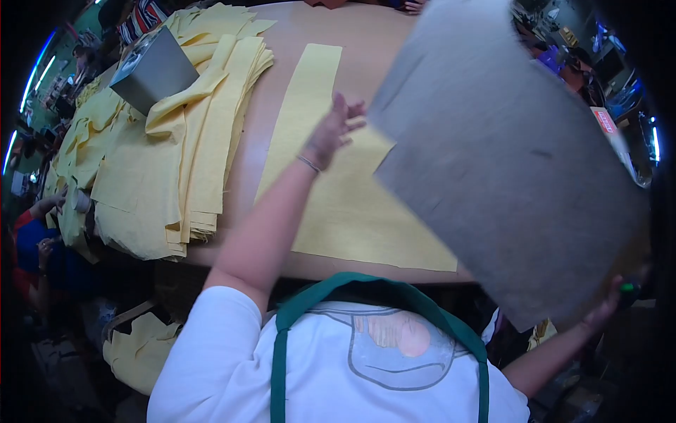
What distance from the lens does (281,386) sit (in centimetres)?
11.3

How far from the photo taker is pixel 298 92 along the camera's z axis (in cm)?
42.8

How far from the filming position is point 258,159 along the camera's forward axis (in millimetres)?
403

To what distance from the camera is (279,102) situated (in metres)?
0.424

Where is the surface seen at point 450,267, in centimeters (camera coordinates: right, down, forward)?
(22.1, 9.8, 36.8)

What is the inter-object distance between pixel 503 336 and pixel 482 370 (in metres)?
0.453

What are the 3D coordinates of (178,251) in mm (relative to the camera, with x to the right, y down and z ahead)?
(-299, 67, 329)

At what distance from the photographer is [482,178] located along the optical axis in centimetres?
20.2

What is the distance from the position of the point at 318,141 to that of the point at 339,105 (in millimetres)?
55

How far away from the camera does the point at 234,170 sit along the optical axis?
399 millimetres

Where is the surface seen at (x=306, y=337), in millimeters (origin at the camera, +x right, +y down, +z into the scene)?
(-24, 98, 154)

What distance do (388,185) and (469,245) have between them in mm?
138

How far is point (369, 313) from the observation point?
188 millimetres

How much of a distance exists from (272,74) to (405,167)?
415mm

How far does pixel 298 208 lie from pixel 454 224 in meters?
0.204

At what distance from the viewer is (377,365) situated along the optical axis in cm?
14.4

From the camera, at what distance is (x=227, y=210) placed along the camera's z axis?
15.07 inches

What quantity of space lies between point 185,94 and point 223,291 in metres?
0.405
